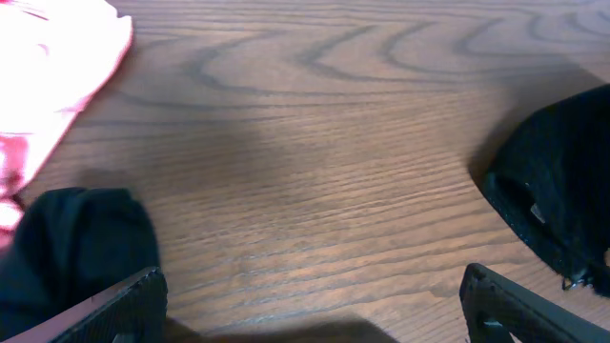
Prompt: Which lies nearer to the arm's fingertips, the pink garment at (67,36) or the black garment at (86,243)?
Response: black garment

Prompt: please estimate depth for the black cloth at (545,190)
In millimetres, please.
Response: 286

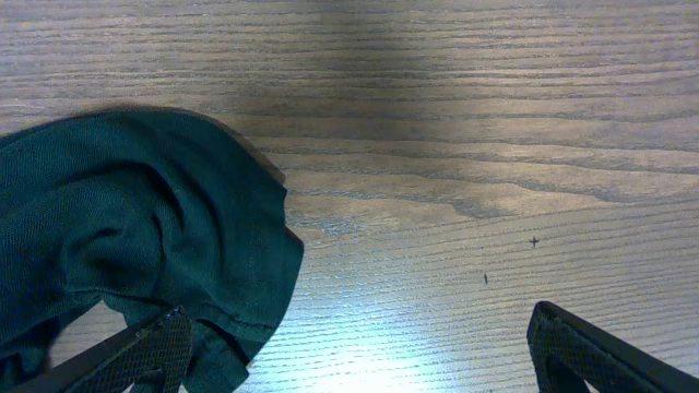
Prompt: please estimate depth for the garment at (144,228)
In millimetres, please.
Response: 176

